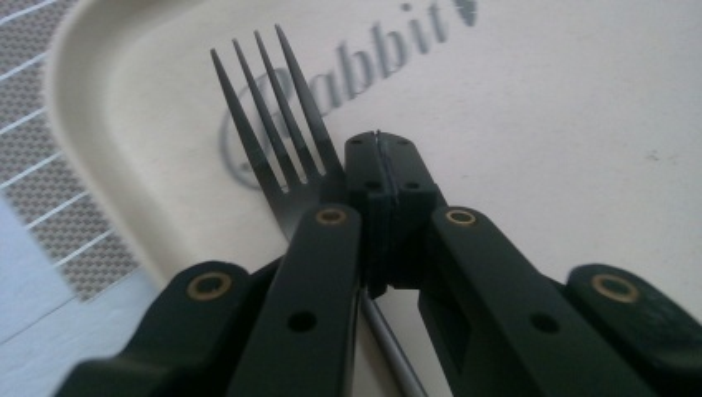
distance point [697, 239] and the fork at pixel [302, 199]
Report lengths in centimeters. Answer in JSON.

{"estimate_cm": 14.3}

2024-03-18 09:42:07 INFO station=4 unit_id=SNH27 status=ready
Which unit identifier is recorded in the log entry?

The identifier is SNH27.

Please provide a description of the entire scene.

A black gripper is positioned over a dark grey fork that lies across a cream-coloured tray or dish with grey lettering on its surface. To the left of the rounded rim, there is a patterned grey and white material and a pale bluish surface.

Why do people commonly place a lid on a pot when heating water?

A lid retains heat, so the water comes to the boil more quickly.

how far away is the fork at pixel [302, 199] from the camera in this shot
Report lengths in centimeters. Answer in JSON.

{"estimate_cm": 9.9}

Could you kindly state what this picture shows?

The picture shows a black gripper at a fork on a cream-coloured tray or dish bearing grey lettering.

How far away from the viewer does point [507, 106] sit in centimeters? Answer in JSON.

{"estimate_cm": 12.0}

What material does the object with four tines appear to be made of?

It appears to be made of metal.

